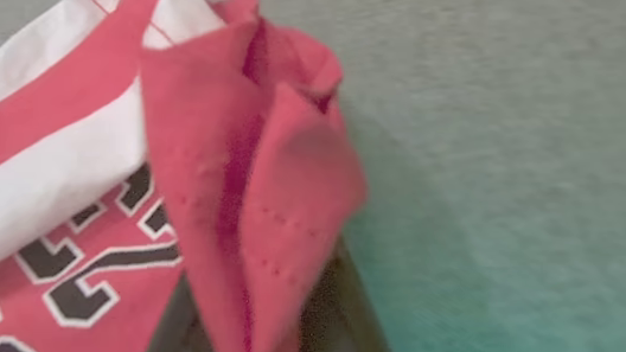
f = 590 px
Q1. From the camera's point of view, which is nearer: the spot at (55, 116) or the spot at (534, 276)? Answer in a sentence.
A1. Weighing the spot at (55, 116) against the spot at (534, 276) for camera distance, the nearer is the spot at (534, 276).

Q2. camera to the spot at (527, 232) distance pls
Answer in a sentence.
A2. From the lens, the spot at (527, 232) is about 11.3 cm away.

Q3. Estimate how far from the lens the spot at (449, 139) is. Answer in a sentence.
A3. From where the picture was taken, the spot at (449, 139) is about 12.4 cm away.

